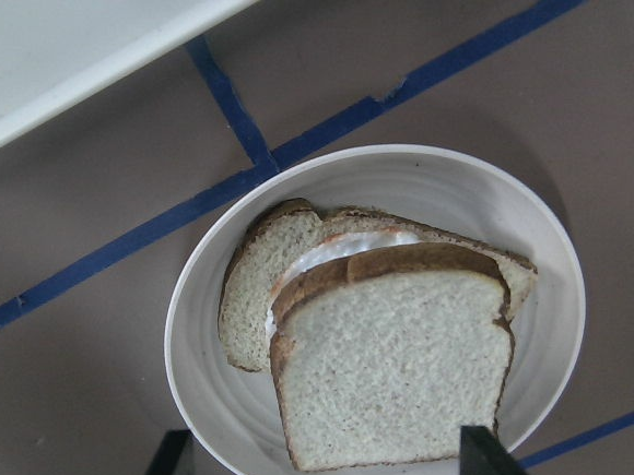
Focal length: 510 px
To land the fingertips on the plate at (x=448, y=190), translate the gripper 60mm to the right, 82mm up and 75mm forward.
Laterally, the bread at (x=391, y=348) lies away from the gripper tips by 33mm to the right.
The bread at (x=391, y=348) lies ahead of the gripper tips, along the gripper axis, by 58mm.
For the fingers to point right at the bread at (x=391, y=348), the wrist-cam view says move up.
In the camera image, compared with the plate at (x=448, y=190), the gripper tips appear lower.
